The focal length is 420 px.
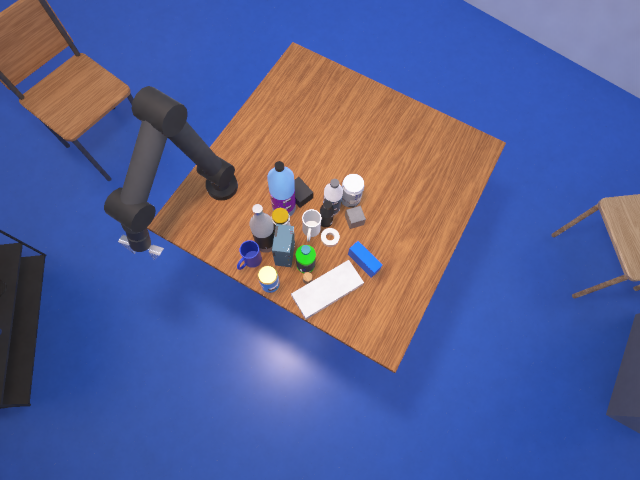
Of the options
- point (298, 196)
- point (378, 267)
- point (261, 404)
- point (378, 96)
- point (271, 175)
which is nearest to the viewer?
point (271, 175)

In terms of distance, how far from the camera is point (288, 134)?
66.98 inches

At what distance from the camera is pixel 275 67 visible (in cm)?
181.9

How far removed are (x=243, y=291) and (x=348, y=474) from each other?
108.3cm

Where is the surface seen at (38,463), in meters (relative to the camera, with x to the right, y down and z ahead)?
(-1.371, 1.089, 2.031)

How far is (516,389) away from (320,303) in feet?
4.733

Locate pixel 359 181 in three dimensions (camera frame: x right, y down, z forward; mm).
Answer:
(141, -209, 1490)

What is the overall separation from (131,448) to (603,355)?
8.345ft

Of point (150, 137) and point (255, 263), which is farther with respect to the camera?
point (255, 263)

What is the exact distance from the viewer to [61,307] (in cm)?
229.7

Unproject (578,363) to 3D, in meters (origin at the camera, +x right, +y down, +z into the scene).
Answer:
(1.417, 0.677, 2.286)

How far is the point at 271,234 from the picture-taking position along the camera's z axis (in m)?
1.394

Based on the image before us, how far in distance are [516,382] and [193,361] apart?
1733mm

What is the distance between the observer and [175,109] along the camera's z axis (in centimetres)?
102.9

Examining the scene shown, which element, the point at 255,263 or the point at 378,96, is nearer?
the point at 255,263

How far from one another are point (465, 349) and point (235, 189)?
1.546 metres

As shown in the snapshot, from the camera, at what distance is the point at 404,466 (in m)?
2.081

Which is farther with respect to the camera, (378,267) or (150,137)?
(378,267)

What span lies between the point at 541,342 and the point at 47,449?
2.628 meters

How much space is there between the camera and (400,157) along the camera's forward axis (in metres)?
1.681

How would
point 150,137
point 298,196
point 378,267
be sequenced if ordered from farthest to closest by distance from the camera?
point 298,196 > point 378,267 > point 150,137

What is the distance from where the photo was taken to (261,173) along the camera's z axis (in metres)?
1.634

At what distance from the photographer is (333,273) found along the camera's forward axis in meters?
1.462
